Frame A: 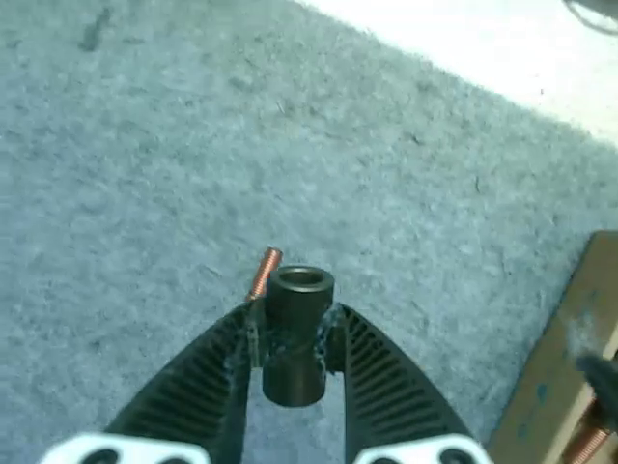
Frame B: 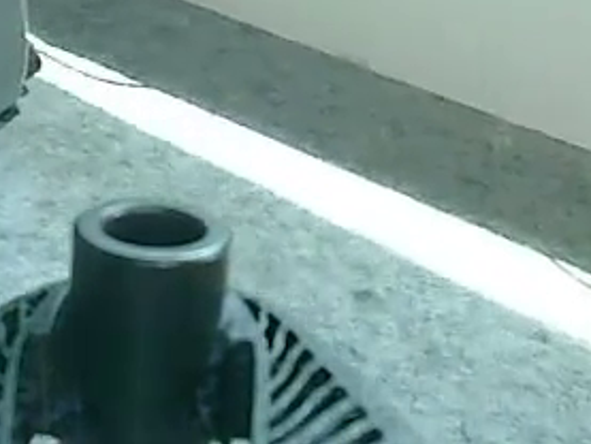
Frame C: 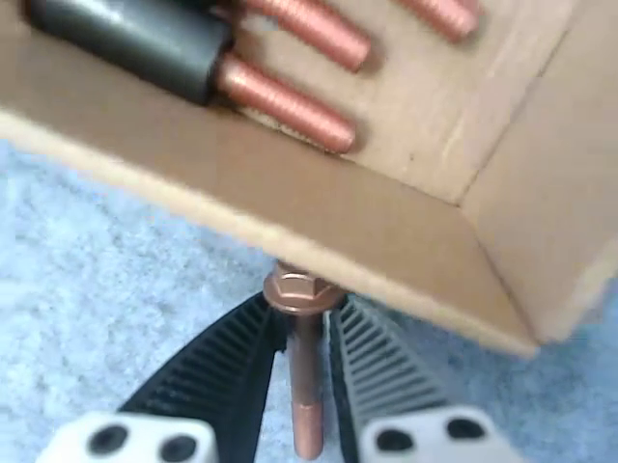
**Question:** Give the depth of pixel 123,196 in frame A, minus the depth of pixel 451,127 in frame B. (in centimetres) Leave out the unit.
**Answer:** -22

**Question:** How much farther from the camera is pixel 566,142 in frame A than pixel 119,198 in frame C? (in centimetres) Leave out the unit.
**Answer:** 12

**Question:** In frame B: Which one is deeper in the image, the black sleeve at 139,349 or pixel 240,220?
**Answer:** pixel 240,220

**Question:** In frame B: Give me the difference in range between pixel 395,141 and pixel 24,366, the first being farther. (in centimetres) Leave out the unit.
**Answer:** 34

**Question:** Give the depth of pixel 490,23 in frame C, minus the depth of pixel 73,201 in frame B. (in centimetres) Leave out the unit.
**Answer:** -27

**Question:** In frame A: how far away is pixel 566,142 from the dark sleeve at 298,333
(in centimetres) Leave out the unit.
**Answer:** 20

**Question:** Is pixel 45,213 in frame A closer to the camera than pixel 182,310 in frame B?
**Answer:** no

